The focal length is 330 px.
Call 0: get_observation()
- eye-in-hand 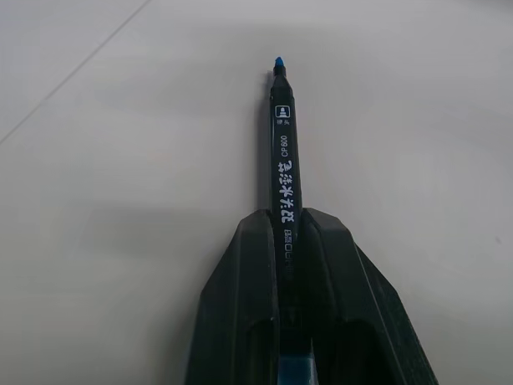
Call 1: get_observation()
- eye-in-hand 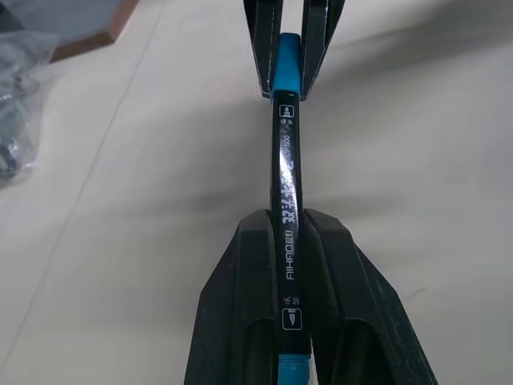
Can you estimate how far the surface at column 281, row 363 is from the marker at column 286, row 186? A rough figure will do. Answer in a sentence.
The straight-line distance between the marker at column 286, row 186 and the surface at column 281, row 363 is 5 centimetres.
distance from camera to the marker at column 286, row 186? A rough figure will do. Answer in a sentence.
The marker at column 286, row 186 lies at roughly 10 centimetres from the camera.
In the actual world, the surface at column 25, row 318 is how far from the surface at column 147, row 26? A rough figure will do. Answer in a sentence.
The distance of the surface at column 25, row 318 from the surface at column 147, row 26 is about 39 centimetres.
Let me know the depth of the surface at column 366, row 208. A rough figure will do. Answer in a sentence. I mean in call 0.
The surface at column 366, row 208 sits 10 centimetres from the camera.
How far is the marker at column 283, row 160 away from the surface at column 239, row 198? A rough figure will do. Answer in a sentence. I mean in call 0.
The actual distance between the marker at column 283, row 160 and the surface at column 239, row 198 is close to 2 centimetres.
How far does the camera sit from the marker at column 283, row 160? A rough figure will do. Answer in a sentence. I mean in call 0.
The distance between the camera and the marker at column 283, row 160 comes out to 10 centimetres.
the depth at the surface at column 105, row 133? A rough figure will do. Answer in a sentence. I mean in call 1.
The photo places the surface at column 105, row 133 at a depth of 32 centimetres.
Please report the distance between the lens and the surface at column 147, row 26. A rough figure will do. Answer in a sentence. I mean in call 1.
Along the camera's viewing axis, the surface at column 147, row 26 is 45 centimetres out.
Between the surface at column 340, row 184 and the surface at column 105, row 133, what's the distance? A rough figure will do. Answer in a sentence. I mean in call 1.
The Euclidean distance from the surface at column 340, row 184 to the surface at column 105, row 133 measures 24 centimetres.
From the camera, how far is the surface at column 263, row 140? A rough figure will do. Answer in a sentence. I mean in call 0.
The z-distance from the camera to the surface at column 263, row 140 is 12 centimetres.
